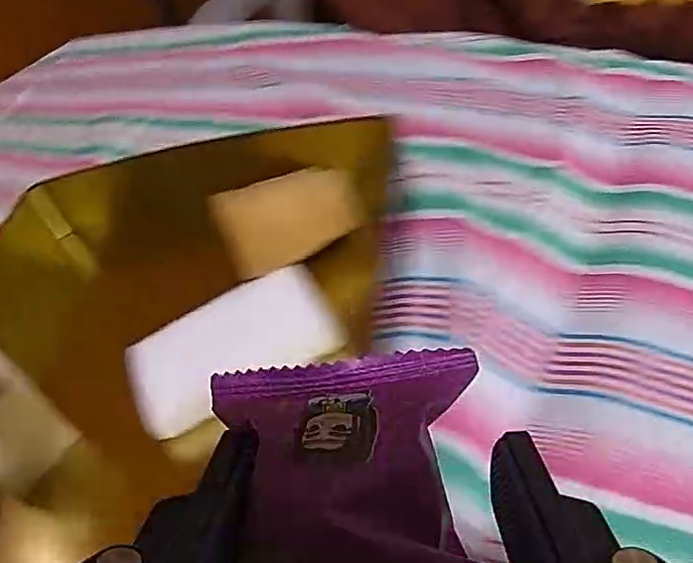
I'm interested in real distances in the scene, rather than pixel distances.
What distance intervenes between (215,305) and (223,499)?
21.6cm

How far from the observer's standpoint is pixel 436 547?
97 mm

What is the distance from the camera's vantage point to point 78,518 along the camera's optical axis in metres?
0.26

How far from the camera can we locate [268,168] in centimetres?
35.8

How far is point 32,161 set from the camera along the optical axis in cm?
54.5

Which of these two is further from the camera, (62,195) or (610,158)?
(62,195)

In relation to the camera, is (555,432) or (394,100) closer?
(555,432)

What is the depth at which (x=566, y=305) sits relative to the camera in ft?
0.92

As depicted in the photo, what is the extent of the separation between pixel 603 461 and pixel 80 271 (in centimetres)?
34.1

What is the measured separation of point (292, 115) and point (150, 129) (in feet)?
0.47

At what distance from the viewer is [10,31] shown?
0.90m

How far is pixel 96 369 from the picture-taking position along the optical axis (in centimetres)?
32.5

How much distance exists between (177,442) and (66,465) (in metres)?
0.07

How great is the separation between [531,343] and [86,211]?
31.3 centimetres

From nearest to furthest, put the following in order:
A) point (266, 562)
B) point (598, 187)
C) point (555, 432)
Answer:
point (266, 562) < point (555, 432) < point (598, 187)

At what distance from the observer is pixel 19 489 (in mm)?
270

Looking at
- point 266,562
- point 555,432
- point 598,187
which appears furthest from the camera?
point 598,187

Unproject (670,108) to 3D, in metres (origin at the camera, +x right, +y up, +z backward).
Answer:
(0.211, 0.114, -0.347)

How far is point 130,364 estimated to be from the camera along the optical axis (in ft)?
0.96

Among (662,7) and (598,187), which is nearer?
(598,187)

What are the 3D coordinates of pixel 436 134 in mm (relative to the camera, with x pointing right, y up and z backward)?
(57, 95, -382)

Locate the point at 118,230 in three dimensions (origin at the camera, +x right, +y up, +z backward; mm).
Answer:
(-161, 35, -409)

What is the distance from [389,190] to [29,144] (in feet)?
1.56
